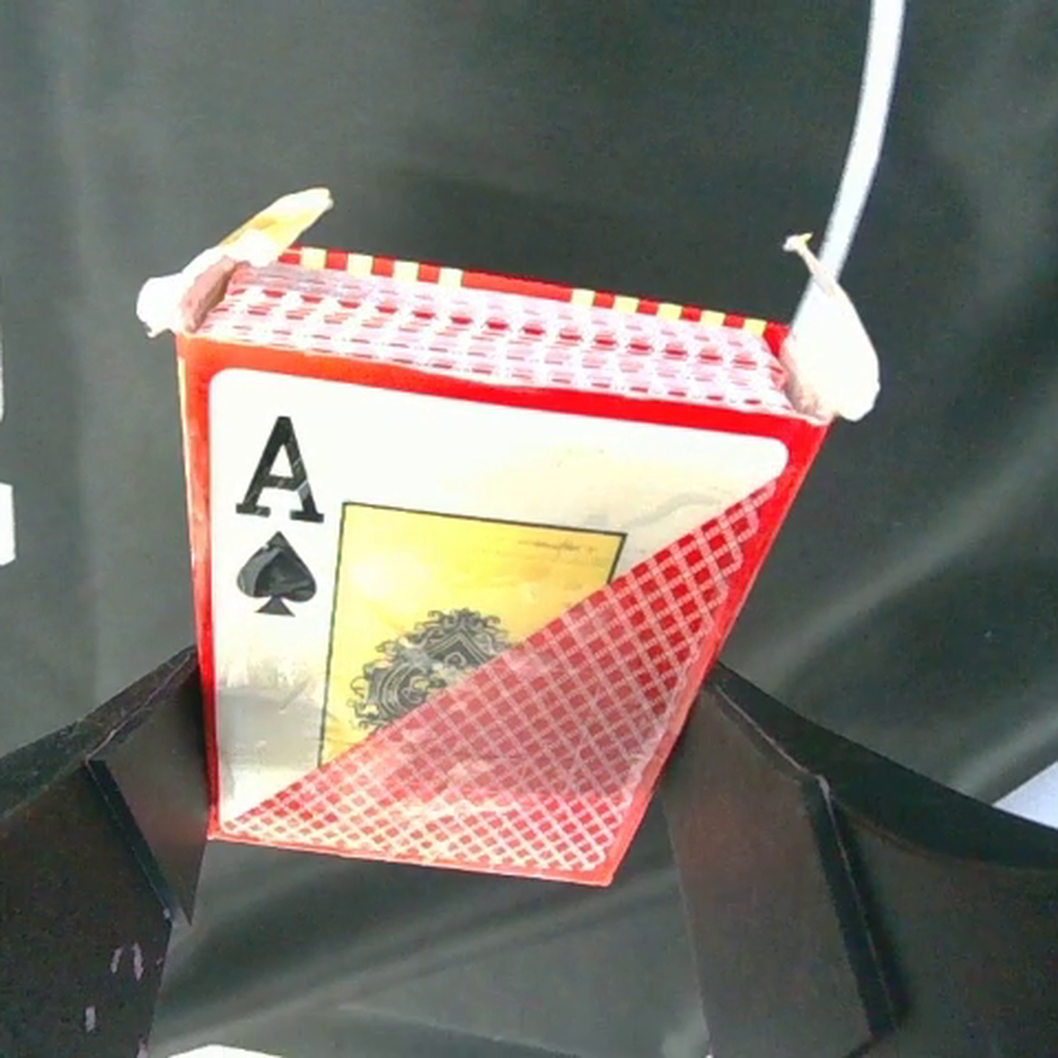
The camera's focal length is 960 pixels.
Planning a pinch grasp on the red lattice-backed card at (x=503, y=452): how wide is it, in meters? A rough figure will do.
The red lattice-backed card at (x=503, y=452): about 0.06 meters.

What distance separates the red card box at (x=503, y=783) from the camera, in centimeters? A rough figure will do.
The depth is 13 centimeters.

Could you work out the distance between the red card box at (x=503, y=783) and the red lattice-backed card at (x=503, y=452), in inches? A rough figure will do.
About 2 inches apart.

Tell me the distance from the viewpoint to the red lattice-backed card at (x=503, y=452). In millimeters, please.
Looks like 96 millimeters.

